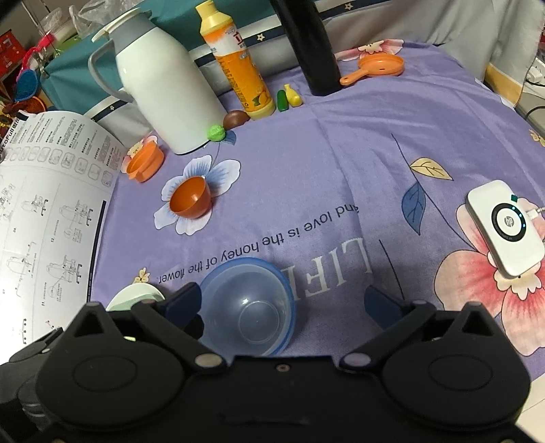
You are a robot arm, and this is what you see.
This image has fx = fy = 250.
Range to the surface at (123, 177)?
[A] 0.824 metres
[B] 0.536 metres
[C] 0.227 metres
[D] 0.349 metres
B
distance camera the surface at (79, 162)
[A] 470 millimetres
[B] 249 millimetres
A
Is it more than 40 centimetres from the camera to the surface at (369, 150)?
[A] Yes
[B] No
B
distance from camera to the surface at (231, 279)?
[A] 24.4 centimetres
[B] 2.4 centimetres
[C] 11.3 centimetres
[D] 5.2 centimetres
A
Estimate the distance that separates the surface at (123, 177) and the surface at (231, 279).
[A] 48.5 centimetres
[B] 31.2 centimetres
A
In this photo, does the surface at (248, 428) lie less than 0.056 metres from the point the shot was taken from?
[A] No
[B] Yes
B
